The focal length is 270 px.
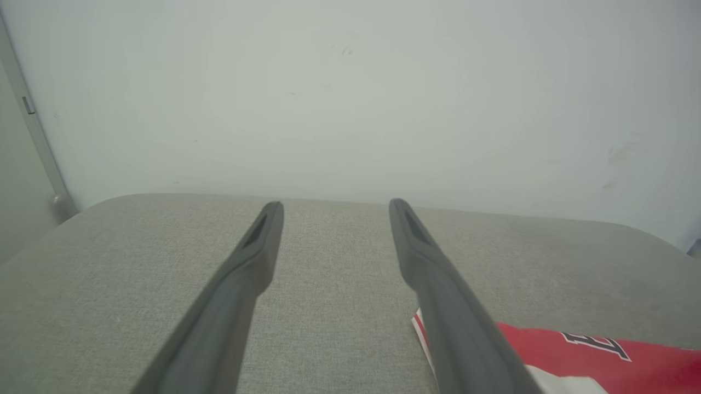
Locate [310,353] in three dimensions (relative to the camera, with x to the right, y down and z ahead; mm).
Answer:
(-34, 147, 235)

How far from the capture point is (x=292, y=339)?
24.5cm

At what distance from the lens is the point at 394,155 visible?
0.643m

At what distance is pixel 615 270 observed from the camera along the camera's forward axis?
38.2 cm

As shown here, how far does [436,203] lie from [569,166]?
0.355 metres

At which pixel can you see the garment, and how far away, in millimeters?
[580,350], 246 millimeters

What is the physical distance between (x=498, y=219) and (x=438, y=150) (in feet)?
0.707

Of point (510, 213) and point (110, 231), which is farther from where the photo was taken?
point (510, 213)

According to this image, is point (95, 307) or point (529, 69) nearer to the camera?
point (95, 307)

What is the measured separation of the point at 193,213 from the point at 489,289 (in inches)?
17.27

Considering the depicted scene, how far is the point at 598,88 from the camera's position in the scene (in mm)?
594

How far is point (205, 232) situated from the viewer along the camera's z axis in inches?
14.82

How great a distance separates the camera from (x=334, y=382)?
21.6 cm

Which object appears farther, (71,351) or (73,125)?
(73,125)

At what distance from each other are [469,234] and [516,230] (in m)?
0.105

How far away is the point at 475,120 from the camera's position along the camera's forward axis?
24.19 inches

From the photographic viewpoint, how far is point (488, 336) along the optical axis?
5.6 cm

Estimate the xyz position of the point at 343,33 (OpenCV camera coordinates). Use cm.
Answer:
(-1.0, -30.5, 52.8)
